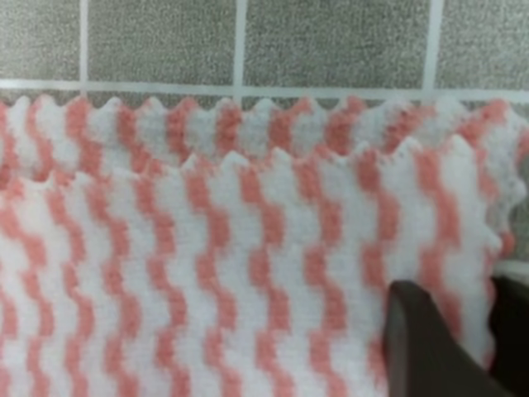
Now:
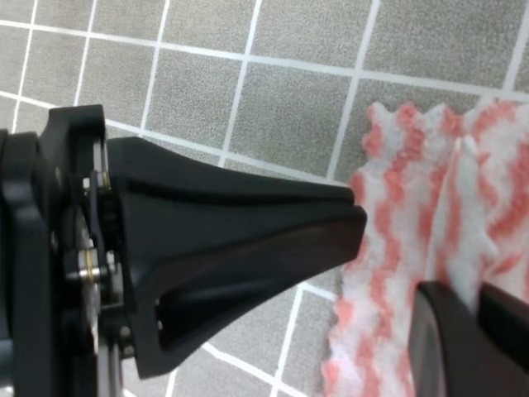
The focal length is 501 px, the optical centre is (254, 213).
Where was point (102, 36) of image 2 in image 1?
out of view
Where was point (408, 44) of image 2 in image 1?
out of view
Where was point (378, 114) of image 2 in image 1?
out of view
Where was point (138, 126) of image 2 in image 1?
out of view
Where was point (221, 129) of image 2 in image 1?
out of view
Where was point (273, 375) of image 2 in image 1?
out of view
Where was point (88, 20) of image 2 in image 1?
out of view
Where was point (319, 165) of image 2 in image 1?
out of view
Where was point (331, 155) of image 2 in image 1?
out of view
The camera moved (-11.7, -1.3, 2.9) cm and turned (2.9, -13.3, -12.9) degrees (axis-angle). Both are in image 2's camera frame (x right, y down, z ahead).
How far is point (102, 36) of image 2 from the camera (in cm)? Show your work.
In image 1: out of view, so can't triangulate
Estimated depth ~ 23.7 cm
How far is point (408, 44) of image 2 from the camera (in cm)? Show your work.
In image 1: out of view, so can't triangulate
Estimated depth ~ 16.2 cm
